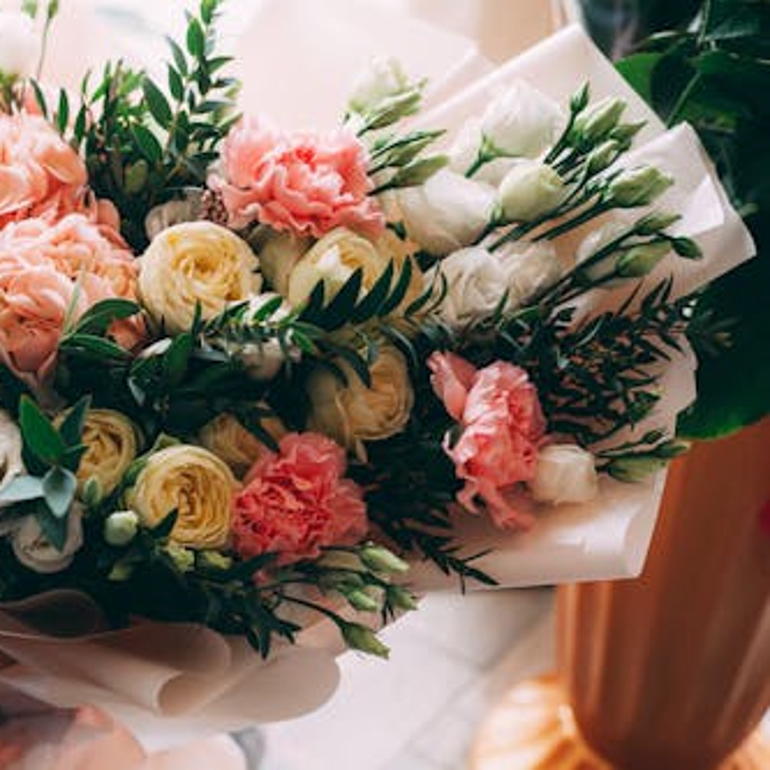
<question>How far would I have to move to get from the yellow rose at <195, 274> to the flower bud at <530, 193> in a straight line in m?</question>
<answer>Roughly 0.157 metres.</answer>
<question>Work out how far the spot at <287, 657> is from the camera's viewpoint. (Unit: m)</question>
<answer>The depth is 0.913 metres.</answer>
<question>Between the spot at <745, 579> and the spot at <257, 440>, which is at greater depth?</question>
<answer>Looks like the spot at <745, 579>.</answer>
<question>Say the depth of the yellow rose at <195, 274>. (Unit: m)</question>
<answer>Depth: 0.879 metres.</answer>
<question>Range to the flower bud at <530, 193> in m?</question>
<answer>0.895 metres.</answer>
